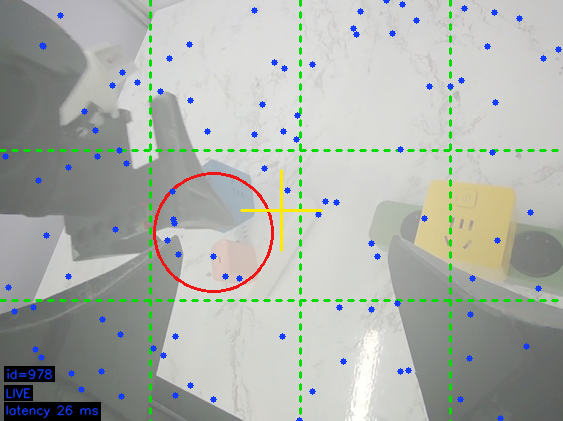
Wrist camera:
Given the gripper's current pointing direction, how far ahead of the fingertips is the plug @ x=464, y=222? 2.9 inches
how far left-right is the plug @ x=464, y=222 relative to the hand 5.0 inches right
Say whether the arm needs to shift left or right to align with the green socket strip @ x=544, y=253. right
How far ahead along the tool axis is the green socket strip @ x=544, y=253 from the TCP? 2.6 inches
